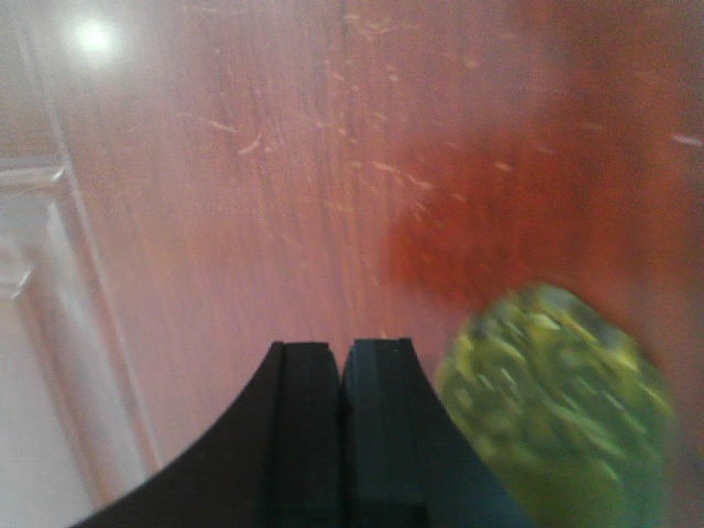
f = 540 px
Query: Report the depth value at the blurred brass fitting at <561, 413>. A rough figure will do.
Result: It's 0.13 meters away.
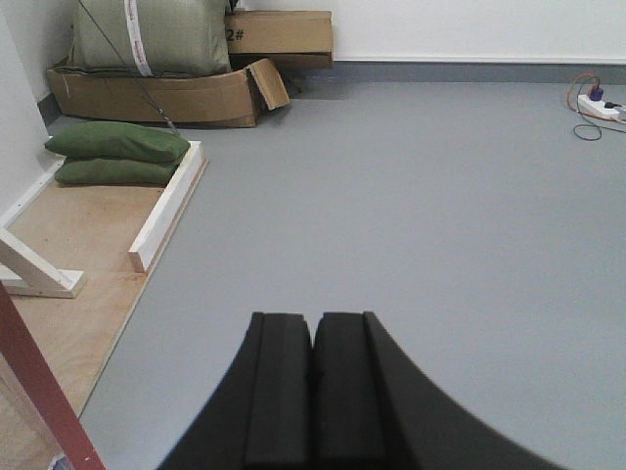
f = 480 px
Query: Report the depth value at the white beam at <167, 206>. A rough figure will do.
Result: It's 1.59 meters away.
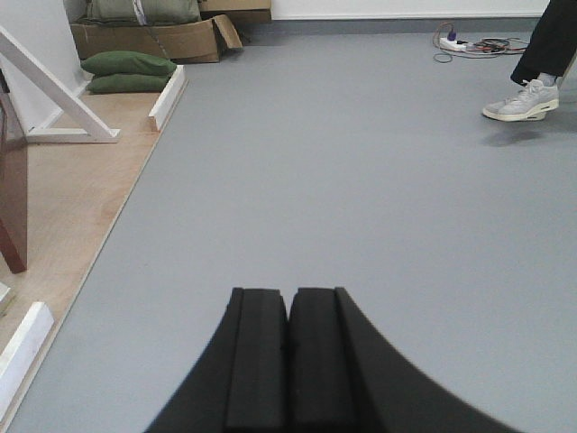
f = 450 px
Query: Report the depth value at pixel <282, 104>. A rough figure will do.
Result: It's 2.33 meters away.
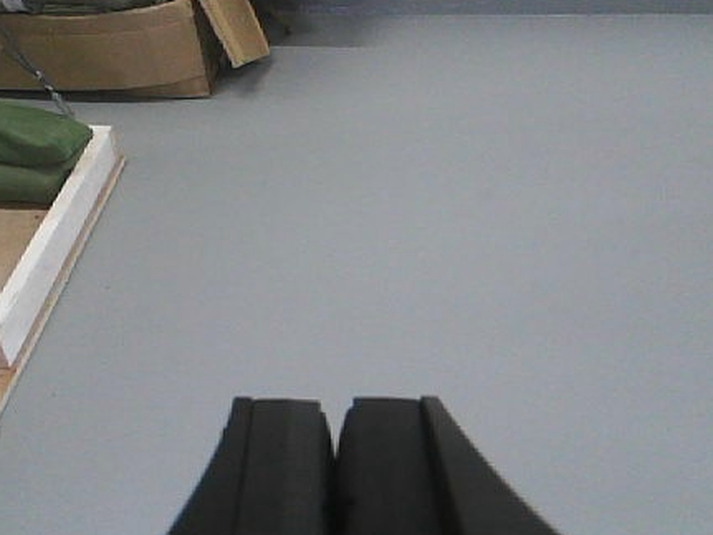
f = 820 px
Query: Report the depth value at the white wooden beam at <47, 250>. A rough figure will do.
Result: It's 1.48 meters away.
